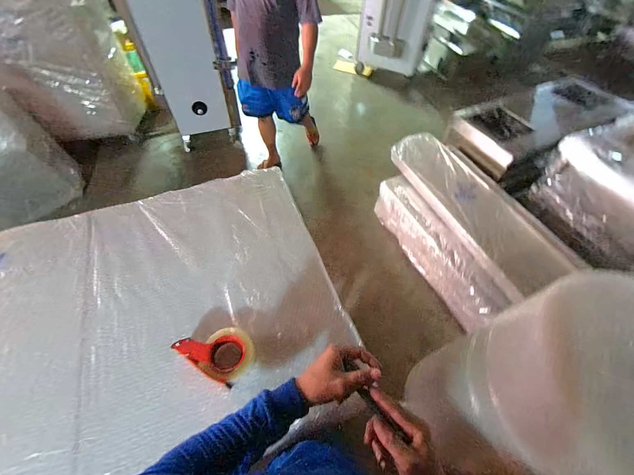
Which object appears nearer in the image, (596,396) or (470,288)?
(596,396)

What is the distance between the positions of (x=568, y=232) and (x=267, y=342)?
174.6 cm

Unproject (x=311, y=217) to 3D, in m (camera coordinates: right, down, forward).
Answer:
(-0.041, -0.141, 1.951)

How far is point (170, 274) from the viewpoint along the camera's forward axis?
2.614 ft

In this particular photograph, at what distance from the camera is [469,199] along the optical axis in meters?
1.522

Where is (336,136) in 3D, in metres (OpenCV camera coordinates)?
(0.199, -1.008, 2.810)

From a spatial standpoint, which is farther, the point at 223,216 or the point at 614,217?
the point at 614,217

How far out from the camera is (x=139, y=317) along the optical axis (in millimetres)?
729

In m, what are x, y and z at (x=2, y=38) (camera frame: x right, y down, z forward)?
(-1.813, -1.148, 1.615)

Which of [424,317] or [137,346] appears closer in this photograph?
[137,346]

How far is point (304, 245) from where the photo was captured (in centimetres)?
85.5

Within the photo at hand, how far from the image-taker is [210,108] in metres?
2.144

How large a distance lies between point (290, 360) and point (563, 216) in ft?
5.438

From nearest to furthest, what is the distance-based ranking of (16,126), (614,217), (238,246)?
(238,246) → (614,217) → (16,126)

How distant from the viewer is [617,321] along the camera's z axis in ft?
2.036

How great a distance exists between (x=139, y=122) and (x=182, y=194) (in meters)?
1.933

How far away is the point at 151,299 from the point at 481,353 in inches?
36.70

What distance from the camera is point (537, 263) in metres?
1.268

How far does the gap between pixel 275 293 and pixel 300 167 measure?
169.0cm

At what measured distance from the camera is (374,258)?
178.4 centimetres

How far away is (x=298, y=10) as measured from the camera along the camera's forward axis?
1426 millimetres

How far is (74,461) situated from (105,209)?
2.196ft

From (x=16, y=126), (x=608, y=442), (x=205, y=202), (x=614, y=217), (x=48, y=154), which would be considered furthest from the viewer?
(x=48, y=154)
